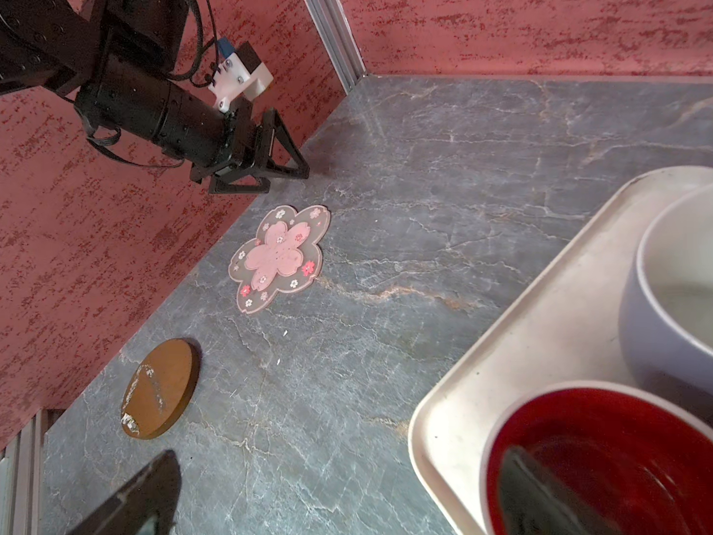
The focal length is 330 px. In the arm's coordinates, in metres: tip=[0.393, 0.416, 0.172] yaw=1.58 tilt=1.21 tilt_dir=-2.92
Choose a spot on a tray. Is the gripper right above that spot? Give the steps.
Tray: pixel (530, 353)
Where the gripper would land: (446, 520)
Error right in the image ≈ 0.074 m
Error up in the image ≈ 0.085 m
Image right, in the arm's axes = (cos(yaw), sin(yaw)) = (cos(1.58), sin(1.58)) = (-0.009, 1.000)
Image up, in the arm's axes = (-sin(yaw), cos(yaw)) = (-1.000, -0.009)
Move = error right · image right + error up · image up = 0.074 · (-0.009, 1.000) + 0.085 · (-1.000, -0.009) = (-0.086, 0.073) m
Target = tip + move = (0.393, 0.416) + (-0.086, 0.073) = (0.307, 0.489) m
Distance to move = √((-0.086)² + 0.073²) = 0.113 m
Lined up (within 0.02 m)? 0.113 ≥ 0.02, so no
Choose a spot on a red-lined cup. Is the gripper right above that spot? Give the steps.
Red-lined cup: pixel (632, 480)
Where the gripper would land: (446, 520)
Error right in the image ≈ 0.094 m
Error up in the image ≈ 0.011 m
Image right, in the arm's axes = (cos(yaw), sin(yaw)) = (cos(1.58), sin(1.58)) = (-0.009, 1.000)
Image up, in the arm's axes = (-sin(yaw), cos(yaw)) = (-1.000, -0.009)
Move = error right · image right + error up · image up = 0.094 · (-0.009, 1.000) + 0.011 · (-1.000, -0.009) = (-0.012, 0.094) m
Target = tip + move = (0.393, 0.416) + (-0.012, 0.094) = (0.381, 0.510) m
Distance to move = √((-0.012)² + 0.094²) = 0.095 m
Lined up (within 0.02 m)? 0.095 ≥ 0.02, so no
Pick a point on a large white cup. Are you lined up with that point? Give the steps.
Large white cup: pixel (707, 283)
Where the gripper would land: (446, 520)
Error right in the image ≈ 0.169 m
Error up in the image ≈ 0.094 m
Image right, in the arm's axes = (cos(yaw), sin(yaw)) = (cos(1.58), sin(1.58)) = (-0.009, 1.000)
Image up, in the arm's axes = (-sin(yaw), cos(yaw)) = (-1.000, -0.009)
Move = error right · image right + error up · image up = 0.169 · (-0.009, 1.000) + 0.094 · (-1.000, -0.009) = (-0.096, 0.168) m
Target = tip + move = (0.393, 0.416) + (-0.096, 0.168) = (0.297, 0.584) m
Distance to move = √((-0.096)² + 0.168²) = 0.193 m
Lined up (within 0.02 m)? 0.193 ≥ 0.02, so no
